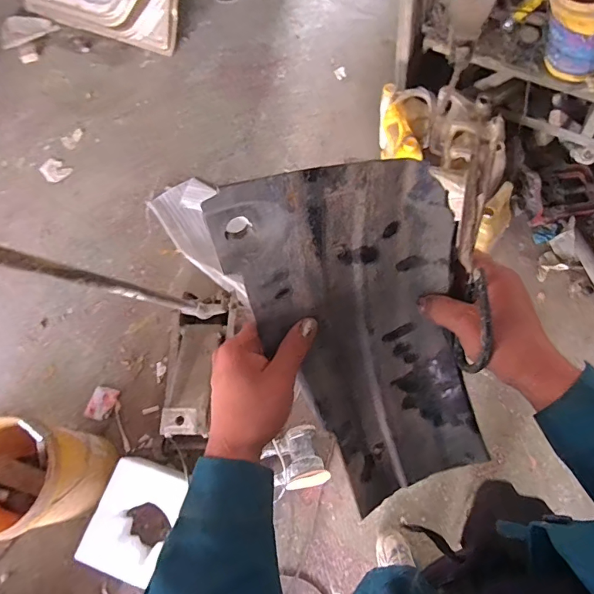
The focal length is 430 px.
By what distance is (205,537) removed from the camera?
0.341m

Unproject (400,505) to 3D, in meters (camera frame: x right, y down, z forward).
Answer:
(0.336, 0.674, 1.325)

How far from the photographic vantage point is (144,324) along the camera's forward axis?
175.6 cm

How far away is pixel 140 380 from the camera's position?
64.10 inches

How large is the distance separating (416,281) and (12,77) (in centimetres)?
260.4

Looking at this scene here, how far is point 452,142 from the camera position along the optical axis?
1.554m

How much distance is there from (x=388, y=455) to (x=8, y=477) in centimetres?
133.2

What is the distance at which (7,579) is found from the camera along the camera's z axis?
56.22 inches

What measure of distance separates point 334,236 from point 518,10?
1572mm

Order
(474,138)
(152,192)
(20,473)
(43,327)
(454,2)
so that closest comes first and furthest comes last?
1. (454,2)
2. (20,473)
3. (474,138)
4. (43,327)
5. (152,192)

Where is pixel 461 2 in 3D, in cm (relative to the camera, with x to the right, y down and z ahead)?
(47.9, -84.5, 124.1)

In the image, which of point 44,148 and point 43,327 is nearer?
point 43,327

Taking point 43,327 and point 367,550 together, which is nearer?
point 367,550

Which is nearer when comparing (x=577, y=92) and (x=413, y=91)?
(x=577, y=92)

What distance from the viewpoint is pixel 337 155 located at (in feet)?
6.227

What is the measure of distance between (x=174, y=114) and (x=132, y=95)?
241 millimetres

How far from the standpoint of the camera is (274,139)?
1.982m

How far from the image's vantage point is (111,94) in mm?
2255

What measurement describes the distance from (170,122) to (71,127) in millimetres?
481

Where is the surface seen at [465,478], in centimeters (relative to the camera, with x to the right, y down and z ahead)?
(55.1, 58.9, 131.4)

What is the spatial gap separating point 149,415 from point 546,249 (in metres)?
1.589

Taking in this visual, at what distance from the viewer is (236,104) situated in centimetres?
210.9

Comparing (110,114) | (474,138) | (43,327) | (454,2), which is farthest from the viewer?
(110,114)
